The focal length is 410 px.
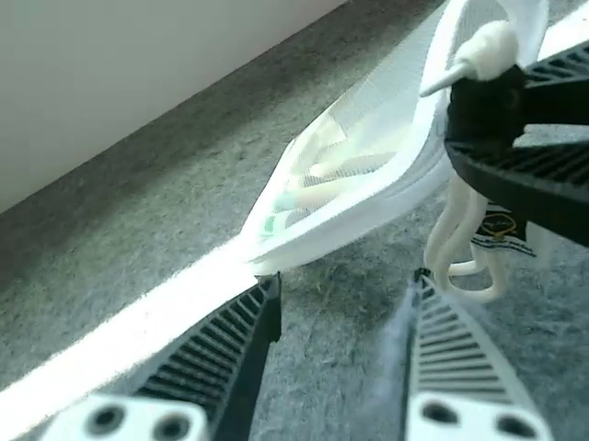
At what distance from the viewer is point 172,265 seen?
34.0 cm

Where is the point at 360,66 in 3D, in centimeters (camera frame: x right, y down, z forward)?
(7.0, -15.9, 43.4)

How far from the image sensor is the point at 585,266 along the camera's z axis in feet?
0.80

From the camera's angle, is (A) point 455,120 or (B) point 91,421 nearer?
(B) point 91,421

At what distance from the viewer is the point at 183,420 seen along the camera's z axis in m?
0.07

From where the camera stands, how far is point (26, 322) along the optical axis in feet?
1.15

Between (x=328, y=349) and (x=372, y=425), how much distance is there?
0.163 ft

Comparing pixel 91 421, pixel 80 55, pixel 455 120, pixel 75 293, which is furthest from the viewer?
pixel 80 55

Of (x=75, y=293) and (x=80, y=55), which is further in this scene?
(x=80, y=55)

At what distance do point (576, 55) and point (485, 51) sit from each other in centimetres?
3.3

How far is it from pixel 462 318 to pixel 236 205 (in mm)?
275

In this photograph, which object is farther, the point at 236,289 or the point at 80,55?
the point at 80,55

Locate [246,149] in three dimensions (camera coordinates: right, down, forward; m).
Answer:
(-0.046, -0.069, 0.406)

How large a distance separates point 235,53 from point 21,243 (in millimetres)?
302

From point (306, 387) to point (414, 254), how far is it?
0.365ft

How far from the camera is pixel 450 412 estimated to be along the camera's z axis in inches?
2.99

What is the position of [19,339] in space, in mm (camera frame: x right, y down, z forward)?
(-224, 98, 340)

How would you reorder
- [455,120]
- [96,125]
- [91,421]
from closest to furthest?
[91,421] → [455,120] → [96,125]

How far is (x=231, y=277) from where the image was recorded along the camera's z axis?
1.035 ft

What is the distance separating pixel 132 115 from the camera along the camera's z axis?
46.4 centimetres

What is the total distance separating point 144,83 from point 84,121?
0.07 meters

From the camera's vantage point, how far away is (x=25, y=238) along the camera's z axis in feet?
1.38

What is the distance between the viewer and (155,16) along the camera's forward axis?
415 millimetres
